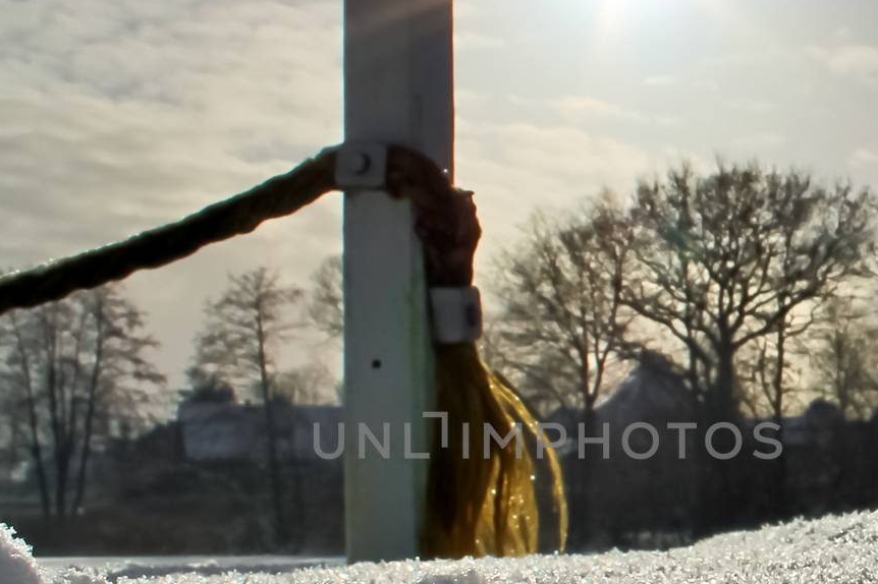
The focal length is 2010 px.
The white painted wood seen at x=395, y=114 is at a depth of 6 feet.
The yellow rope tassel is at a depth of 6 feet.
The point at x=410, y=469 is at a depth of 6 feet.
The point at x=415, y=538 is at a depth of 6 feet.
